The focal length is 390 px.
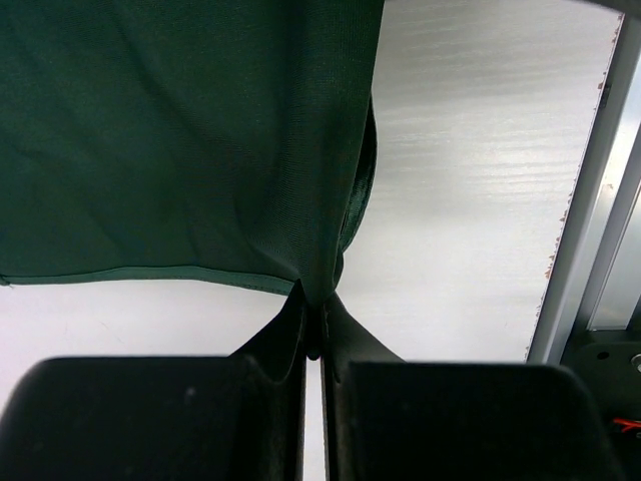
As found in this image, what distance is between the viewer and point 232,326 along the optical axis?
23.1 cm

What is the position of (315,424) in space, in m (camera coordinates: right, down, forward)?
(-0.002, 0.054, 0.115)

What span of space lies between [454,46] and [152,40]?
0.384 ft

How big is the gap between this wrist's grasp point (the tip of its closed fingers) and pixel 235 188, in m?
0.07

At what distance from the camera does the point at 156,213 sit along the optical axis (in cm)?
19.3

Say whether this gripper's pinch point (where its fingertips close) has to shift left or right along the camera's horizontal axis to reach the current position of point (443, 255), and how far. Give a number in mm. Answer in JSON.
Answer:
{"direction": "right", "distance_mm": 66}

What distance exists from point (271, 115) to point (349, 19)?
0.05 metres

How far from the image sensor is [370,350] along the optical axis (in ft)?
0.28

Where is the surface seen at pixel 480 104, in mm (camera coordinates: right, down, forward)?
(66, -57, 163)

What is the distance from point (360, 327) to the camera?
0.10 meters

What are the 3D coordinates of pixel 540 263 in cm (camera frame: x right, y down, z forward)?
(11.3, 1.0, 20.1)

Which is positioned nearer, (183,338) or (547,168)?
(547,168)

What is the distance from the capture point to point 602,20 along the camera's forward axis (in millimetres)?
146

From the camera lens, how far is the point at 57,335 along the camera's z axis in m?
0.24

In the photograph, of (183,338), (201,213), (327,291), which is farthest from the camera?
(183,338)

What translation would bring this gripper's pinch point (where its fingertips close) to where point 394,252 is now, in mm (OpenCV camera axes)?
(40, -13, 52)

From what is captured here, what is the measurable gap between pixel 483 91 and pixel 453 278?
0.308 feet

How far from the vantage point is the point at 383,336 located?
23.1cm

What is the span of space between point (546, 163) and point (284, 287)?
0.452 ft

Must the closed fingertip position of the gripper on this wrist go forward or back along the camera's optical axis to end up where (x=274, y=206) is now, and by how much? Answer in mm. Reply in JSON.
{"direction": "forward", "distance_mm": 22}

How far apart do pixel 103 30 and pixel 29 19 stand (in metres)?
0.03

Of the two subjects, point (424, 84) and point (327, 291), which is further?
point (424, 84)

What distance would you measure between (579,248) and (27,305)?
307mm

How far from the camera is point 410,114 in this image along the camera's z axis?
166mm

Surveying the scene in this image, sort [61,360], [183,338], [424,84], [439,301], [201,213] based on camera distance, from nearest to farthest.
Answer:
[61,360] < [424,84] < [201,213] < [439,301] < [183,338]

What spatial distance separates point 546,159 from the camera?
0.17 m
